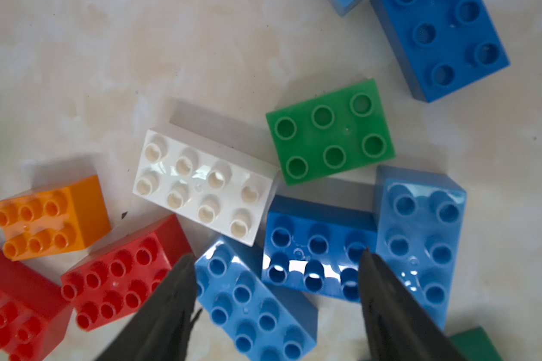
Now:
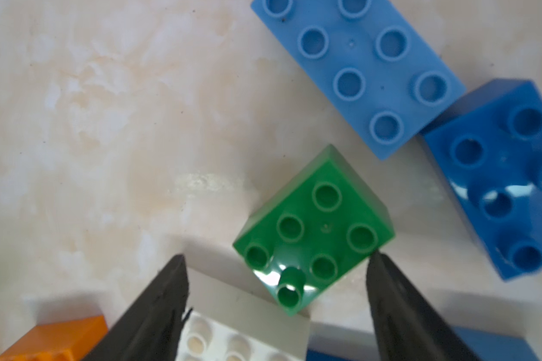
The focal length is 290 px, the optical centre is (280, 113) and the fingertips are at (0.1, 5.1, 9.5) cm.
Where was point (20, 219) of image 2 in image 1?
[24, 88]
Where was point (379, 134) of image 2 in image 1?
out of view
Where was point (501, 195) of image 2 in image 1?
[428, 25]
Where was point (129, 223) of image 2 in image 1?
[128, 88]
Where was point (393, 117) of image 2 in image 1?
out of view
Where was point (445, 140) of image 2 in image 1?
out of view
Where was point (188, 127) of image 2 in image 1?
[187, 1]
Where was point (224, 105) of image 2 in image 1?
out of view
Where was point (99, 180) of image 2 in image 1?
[103, 50]
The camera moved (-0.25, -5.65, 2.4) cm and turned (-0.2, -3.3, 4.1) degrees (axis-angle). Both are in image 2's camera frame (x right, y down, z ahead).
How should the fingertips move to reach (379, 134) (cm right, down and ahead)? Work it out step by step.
In image 1: out of view, so can't triangulate
Depth ~ 8.8 cm
Right of the camera = (x - centre x) * depth / focal length = (379 - 280) * 8.8 / 290 = 3.0 cm
Down from the camera = (y - centre y) * depth / focal length = (134 - 113) * 8.8 / 290 = 0.6 cm
Offset = (right, down, depth) - fingertips = (3.0, 0.6, 8.8) - (0.1, 5.1, 9.5) = (2.9, -4.5, -0.7) cm
Would closing now pinch that exact spot? no
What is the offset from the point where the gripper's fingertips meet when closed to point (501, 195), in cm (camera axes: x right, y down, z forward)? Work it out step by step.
In image 1: (428, 25)
Lens distortion: small
Without the rotation = (428, 25) rotated by (0.2, 3.3, -4.1) degrees = (443, 10)
Shift in y = 10 - 195 = -185 px
Pixels from centre = 10 - 113 = -103 px
Depth = (focal length * move down - pixels from centre * move ahead) / shift = (290 * (-5.65) - (-103) * 2.4) / (-185) = (-1638.5 - (-247.2)) / (-185) = -1391.3 / (-185) = 7.5 cm
Right of the camera = (x - centre x) * depth / focal length = (501 - 280) * 7.5 / 290 = 5.7 cm
Down from the camera = (y - centre y) * depth / focal length = (195 - 113) * 7.5 / 290 = 2.1 cm
Offset = (right, down, depth) - fingertips = (5.7, 2.1, 7.5) - (0.1, 5.1, 9.5) = (5.6, -3.0, -2.0) cm
Would closing now pinch that exact spot? no
